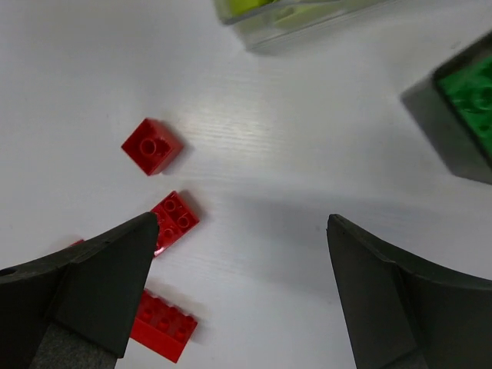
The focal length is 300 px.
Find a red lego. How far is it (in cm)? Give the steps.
Pixel: (152, 146)
Endpoints: (135, 130), (168, 163)
Apparent size = √((168 − 135)² + (163 − 130)²) = 47 px
Real size ≈ 3.5 cm
Distance from the camera = focal length × real size / apparent size = 300 × 3.5 / 47 = 22.3 cm
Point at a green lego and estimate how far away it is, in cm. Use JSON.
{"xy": [467, 88], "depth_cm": 15.6}
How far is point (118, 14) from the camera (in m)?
0.241
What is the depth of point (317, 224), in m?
0.236
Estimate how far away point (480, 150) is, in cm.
15.8
